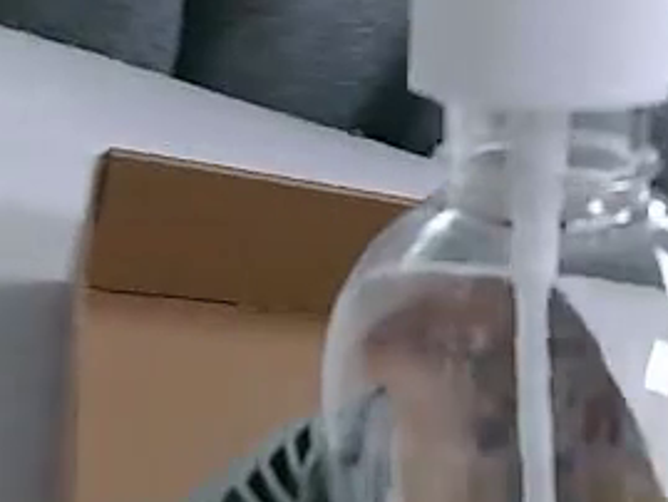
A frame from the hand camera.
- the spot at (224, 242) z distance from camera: 39.0 cm
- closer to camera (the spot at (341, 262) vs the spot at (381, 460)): the spot at (381, 460)
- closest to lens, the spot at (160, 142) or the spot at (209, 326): the spot at (209, 326)
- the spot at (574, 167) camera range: 9.3 cm
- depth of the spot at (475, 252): 9.7 cm
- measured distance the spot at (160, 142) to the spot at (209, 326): 10.5 cm
